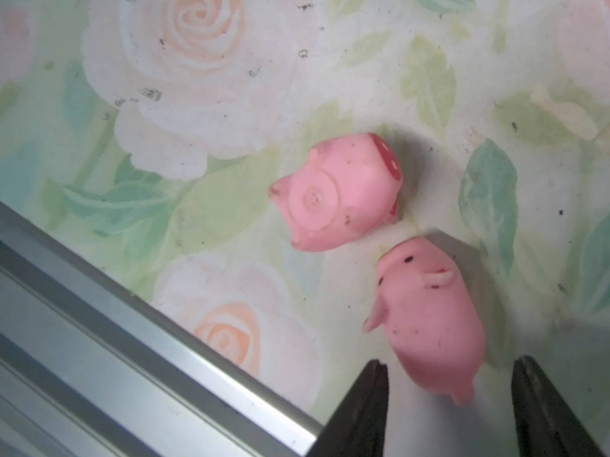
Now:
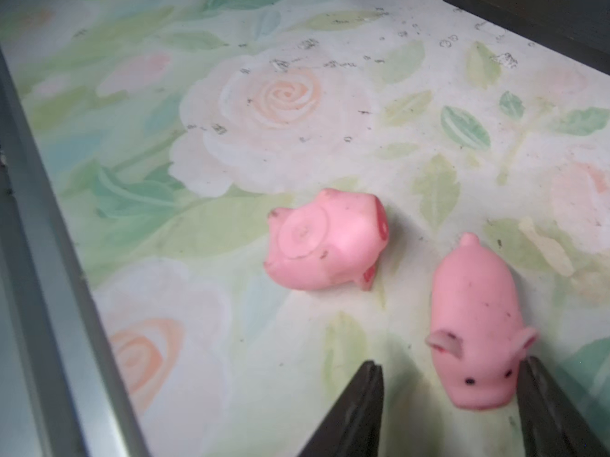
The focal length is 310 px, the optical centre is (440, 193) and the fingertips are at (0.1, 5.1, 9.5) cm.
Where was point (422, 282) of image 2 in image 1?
[447, 194]
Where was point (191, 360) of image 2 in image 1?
[271, 327]
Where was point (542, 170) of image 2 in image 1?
[544, 14]
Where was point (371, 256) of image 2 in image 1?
[391, 198]
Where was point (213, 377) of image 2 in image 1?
[297, 333]
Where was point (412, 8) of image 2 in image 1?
out of view
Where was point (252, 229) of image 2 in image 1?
[256, 197]
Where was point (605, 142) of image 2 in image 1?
out of view
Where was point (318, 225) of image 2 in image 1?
[327, 189]
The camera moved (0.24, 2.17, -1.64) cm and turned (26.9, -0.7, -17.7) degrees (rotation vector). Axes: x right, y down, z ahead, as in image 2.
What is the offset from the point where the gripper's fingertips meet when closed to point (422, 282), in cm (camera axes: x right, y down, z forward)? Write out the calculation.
Match in image 1: (447, 194)
Lens distortion: small
With the camera's turn undone = (447, 194) rotated by (-26.9, 0.7, 17.7) degrees = (427, 352)
Parallax in y = 352 - 282 = 70 px
Pixels from centre = 352 - 193 = 159 px
Depth = (focal length · move down - pixels from centre · move ahead) / parallax = (310 · 2.17 - 159 · (-1.64)) / 70 = (672.7 - (-260.76)) / 70 = 933.46 / 70 = 13.3 cm
Right of the camera ≈ -0.8 cm
Down from the camera ≈ 3.5 cm
Offset = (right, down, depth) - fingertips = (-0.8, 3.5, 13.3) - (0.1, 5.1, 9.5) = (-0.9, -1.6, 3.8) cm
Between the fingers? no
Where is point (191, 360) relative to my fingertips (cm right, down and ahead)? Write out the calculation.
Match in image 1: (271, 327)
Lens distortion: small
With the camera's turn undone = (271, 327) rotated by (-26.9, 0.7, 17.7) degrees = (146, 465)
Parallax in y = 465 - 360 = 105 px
Pixels from centre = 465 - 193 = 272 px
Depth = (focal length · move down - pixels from centre · move ahead) / parallax = (310 · 2.17 - 272 · (-1.64)) / 105 = (672.7 - (-446.08)) / 105 = 1118.78 / 105 = 10.7 cm
Right of the camera ≈ -8.7 cm
Down from the camera ≈ 5.4 cm
Offset = (right, down, depth) - fingertips = (-8.7, 5.4, 10.7) - (0.1, 5.1, 9.5) = (-8.8, 0.3, 1.2) cm
Between the fingers? no
